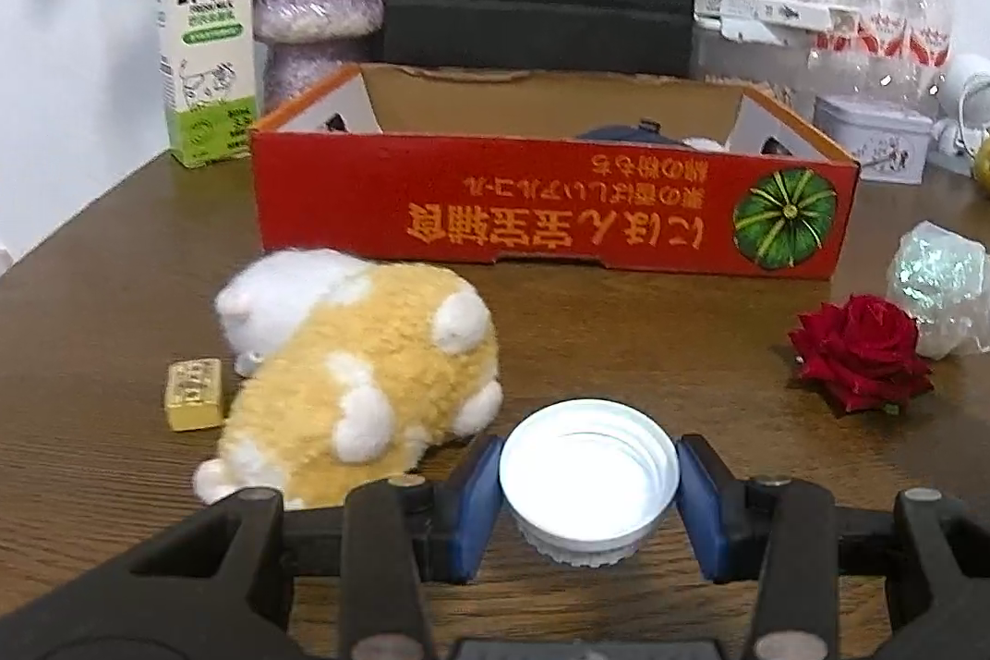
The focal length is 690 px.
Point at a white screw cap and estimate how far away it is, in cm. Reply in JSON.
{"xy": [589, 480], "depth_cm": 13.3}
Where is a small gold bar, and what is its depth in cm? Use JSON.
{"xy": [194, 395], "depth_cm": 22.1}
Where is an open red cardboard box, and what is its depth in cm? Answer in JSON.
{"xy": [557, 212], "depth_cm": 35.1}
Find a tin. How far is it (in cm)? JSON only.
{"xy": [872, 137], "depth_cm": 57.4}
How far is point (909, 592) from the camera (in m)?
0.08
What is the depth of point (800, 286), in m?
0.37
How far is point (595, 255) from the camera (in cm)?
36.3
